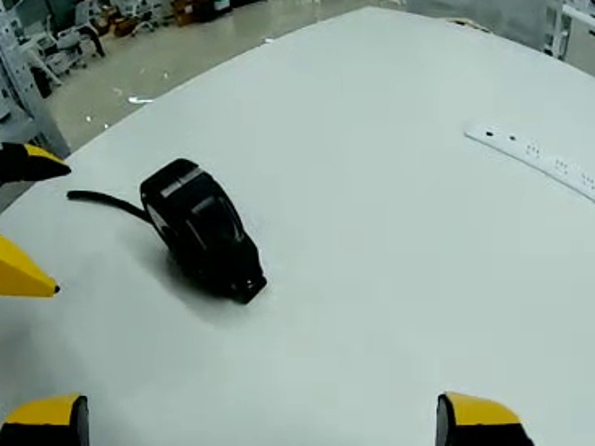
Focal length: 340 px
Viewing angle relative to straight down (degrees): 43 degrees
